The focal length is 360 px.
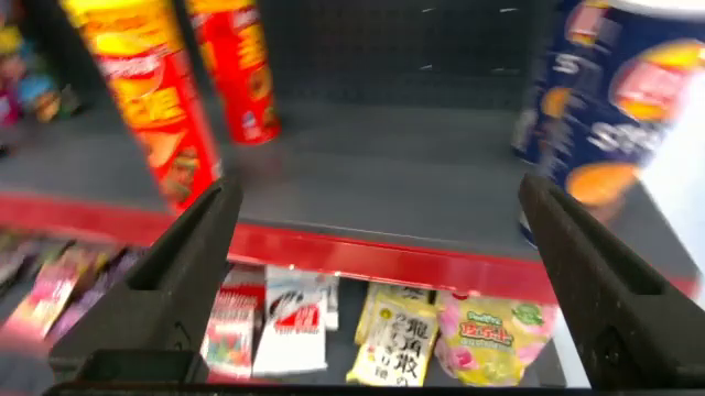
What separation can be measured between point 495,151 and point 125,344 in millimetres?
458

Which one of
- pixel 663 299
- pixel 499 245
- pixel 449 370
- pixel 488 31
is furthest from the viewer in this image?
pixel 449 370

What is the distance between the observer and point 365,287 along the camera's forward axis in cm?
78.6

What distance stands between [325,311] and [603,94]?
1.976ft

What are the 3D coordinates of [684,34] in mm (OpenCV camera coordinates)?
(183, -91, 200)

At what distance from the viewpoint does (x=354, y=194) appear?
399 mm

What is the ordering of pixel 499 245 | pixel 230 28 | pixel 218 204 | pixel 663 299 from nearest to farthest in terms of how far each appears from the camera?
pixel 663 299 → pixel 218 204 → pixel 499 245 → pixel 230 28

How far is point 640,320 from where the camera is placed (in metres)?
0.071

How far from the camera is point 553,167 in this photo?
0.285m

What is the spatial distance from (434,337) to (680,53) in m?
0.600

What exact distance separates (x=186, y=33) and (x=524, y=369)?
792mm

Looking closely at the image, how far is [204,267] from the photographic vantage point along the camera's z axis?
94mm

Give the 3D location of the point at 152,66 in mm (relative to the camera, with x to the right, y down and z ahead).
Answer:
(-154, -102, 277)

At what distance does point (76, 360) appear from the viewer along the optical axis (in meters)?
0.063

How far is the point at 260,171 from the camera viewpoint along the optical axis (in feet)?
1.444

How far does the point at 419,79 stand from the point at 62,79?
55.7 cm

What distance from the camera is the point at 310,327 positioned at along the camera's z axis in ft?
2.290

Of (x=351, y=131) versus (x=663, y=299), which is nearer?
(x=663, y=299)

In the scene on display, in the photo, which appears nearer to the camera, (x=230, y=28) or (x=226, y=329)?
(x=230, y=28)

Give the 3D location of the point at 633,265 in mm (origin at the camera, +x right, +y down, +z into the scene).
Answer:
(66, 16, 84)

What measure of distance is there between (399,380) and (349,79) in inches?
20.31

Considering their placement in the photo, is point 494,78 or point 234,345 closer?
point 494,78

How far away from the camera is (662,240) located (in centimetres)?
32.9
